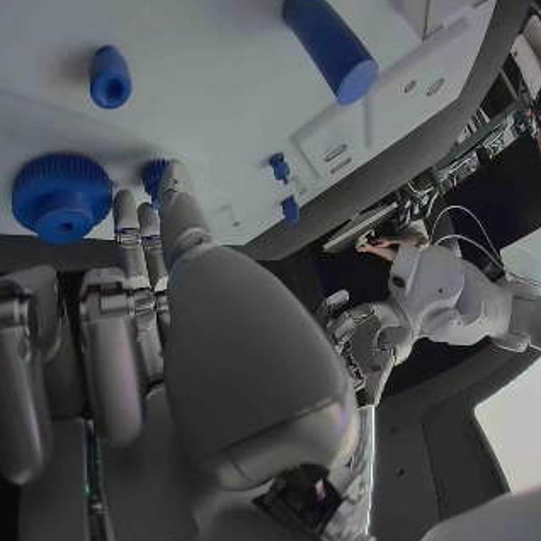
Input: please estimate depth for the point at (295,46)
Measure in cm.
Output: about 8.8 cm
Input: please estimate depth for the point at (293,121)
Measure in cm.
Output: about 15.2 cm
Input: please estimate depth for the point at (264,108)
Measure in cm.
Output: about 12.3 cm
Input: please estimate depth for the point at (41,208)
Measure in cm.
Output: about 7.4 cm
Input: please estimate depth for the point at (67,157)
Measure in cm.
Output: about 7.6 cm
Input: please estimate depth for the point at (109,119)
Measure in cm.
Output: about 7.1 cm
